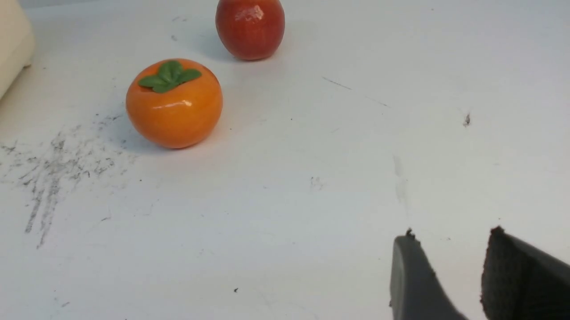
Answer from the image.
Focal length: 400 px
(1) Where, left or right, would the persimmon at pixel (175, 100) be in a left-right mirrored copy of the picture?
Solution: right
(2) If the camera turned away from the persimmon by mistake, from which edge of the view would the persimmon leave, right or left?
Solution: left
